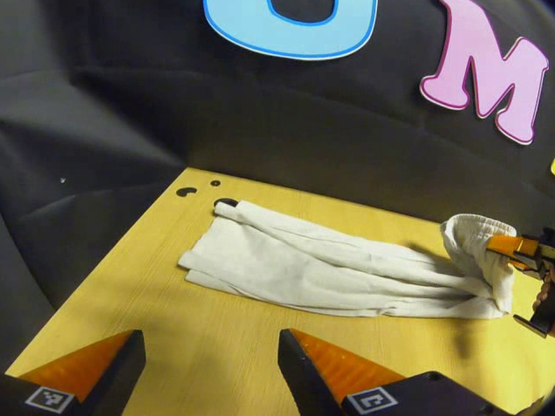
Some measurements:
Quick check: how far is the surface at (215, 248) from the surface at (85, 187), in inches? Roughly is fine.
16 inches
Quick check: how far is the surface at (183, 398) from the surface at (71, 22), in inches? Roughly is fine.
30 inches
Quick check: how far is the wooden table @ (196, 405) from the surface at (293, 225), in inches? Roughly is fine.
16 inches
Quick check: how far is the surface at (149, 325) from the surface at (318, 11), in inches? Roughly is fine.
23 inches
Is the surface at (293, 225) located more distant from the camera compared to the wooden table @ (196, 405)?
yes
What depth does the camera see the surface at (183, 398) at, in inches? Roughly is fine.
The surface at (183, 398) sits about 9 inches away.
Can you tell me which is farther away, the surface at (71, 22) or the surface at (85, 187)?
That would be the surface at (85, 187).
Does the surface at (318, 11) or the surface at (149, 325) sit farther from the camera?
the surface at (318, 11)
